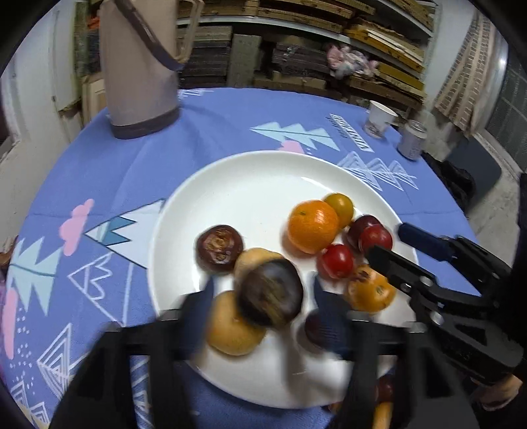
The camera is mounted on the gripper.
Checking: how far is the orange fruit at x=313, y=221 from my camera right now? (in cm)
About 16.4 centimetres.
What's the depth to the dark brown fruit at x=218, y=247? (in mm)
About 156 millimetres.
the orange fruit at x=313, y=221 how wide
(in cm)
About 4.3 centimetres.
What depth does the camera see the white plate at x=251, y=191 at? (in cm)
About 22.6 centimetres.
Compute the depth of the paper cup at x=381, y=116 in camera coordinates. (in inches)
About 14.8 inches.
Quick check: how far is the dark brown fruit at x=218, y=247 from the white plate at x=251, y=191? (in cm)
About 9.2 centimetres.
